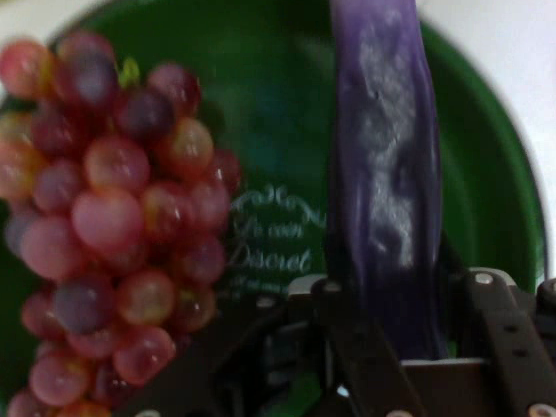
1. From the viewpoint of this shot, is the grapes at pixel 109,228 under 9 centimetres away? True or false?
false
2. distance camera point 463,52
approx. 24.9 centimetres
3. What's the as-the-crow-flies distance from the grapes at pixel 109,228 to point 49,183?
approx. 2.9 centimetres
